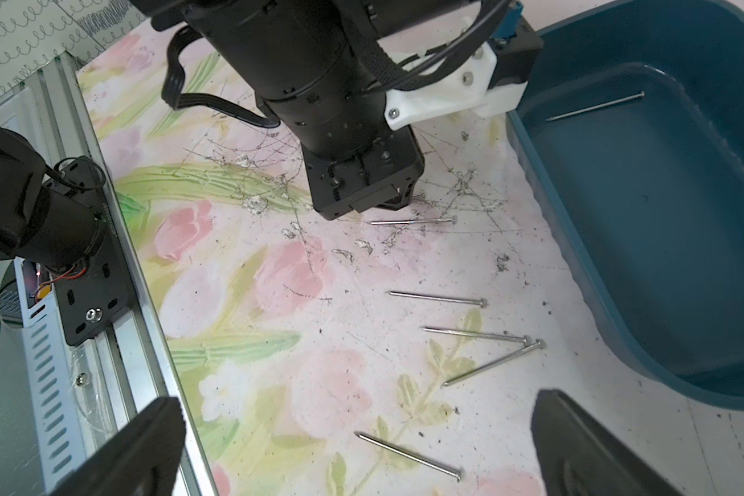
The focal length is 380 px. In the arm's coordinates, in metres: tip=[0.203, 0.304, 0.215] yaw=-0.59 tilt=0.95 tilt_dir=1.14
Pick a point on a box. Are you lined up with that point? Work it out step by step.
Box: at (699, 246)
Going straight down, the gripper lands at: (415, 409)
Offset right in the picture ≈ 0.206 m
Offset up in the picture ≈ 0.097 m
Picture right, in the arm's axes = (cos(yaw), sin(yaw)) = (cos(-0.59), sin(-0.59)) = (0.831, -0.556)
Picture up, in the arm's axes = (-sin(yaw), cos(yaw)) = (0.556, 0.831)
Move = offset right × picture right + offset up × picture up = 0.206 × (0.831, -0.556) + 0.097 × (0.556, 0.831) = (0.225, -0.034) m
New position = tip + move = (0.203, 0.304) + (0.225, -0.034) = (0.428, 0.270) m
Length of the move = √(0.225² + (-0.034)²) = 0.228 m
Lined up (within 0.02 m)? 0.228 ≥ 0.02, so no
